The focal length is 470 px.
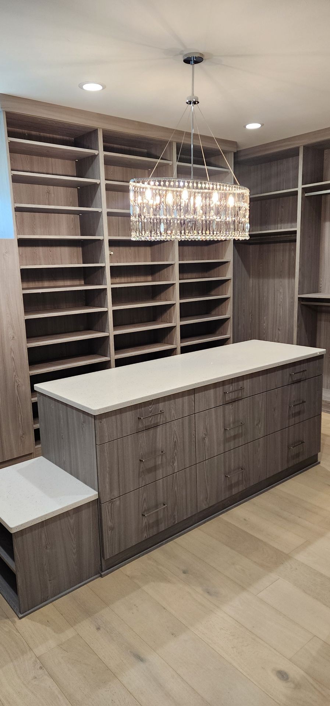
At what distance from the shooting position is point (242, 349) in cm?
330

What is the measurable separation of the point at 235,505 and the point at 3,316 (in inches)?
76.2

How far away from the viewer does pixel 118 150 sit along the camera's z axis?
13.9 feet

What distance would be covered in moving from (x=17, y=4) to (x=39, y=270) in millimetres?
2065

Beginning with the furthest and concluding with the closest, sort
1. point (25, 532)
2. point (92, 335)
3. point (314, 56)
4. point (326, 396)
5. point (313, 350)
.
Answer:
point (326, 396)
point (92, 335)
point (313, 350)
point (314, 56)
point (25, 532)

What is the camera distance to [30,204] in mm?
3449

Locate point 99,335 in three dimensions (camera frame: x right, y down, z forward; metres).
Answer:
(-0.53, -0.14, 3.85)

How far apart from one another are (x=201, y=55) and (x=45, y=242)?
1885 millimetres

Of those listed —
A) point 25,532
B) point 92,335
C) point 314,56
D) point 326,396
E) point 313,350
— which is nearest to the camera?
point 25,532

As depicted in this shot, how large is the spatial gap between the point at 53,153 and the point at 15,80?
799mm

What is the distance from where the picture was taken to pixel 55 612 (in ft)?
6.68

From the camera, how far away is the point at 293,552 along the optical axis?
2.39 meters

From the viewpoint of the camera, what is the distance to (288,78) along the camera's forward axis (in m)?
2.88

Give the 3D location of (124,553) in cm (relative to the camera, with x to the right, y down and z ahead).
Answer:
(-20, 100, 233)

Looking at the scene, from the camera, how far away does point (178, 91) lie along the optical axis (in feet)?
10.1

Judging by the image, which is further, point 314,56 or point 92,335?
point 92,335

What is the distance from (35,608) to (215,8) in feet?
8.94

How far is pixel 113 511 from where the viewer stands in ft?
7.19

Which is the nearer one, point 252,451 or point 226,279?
point 252,451

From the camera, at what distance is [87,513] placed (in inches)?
84.3

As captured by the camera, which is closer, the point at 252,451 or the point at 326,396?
the point at 252,451

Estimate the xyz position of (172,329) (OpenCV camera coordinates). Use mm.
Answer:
(70, -221, 4457)

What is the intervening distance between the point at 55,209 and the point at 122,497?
233 centimetres
